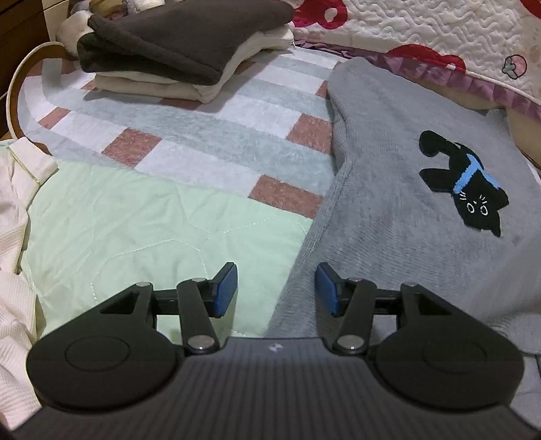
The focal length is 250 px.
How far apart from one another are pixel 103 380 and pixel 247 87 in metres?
0.42

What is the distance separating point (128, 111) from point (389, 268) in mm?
408

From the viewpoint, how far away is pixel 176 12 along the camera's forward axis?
27.6 cm

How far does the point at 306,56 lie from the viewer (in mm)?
468

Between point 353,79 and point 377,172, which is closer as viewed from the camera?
point 377,172

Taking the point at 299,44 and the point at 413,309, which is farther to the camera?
the point at 299,44

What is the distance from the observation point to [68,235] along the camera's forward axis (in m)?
0.20

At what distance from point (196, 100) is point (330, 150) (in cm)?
20.4

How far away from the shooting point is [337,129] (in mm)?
314

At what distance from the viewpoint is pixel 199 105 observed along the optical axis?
0.34 metres

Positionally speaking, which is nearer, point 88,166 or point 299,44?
point 88,166

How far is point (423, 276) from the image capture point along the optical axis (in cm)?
20.7

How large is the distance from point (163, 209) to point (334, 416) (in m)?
0.23

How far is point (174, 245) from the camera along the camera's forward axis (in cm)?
20.7

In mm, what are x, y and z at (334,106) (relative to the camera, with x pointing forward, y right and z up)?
(344, 94, 166)

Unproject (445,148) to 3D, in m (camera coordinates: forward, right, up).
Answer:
(0.306, 0.257, 0.103)

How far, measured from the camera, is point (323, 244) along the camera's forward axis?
20.6 centimetres

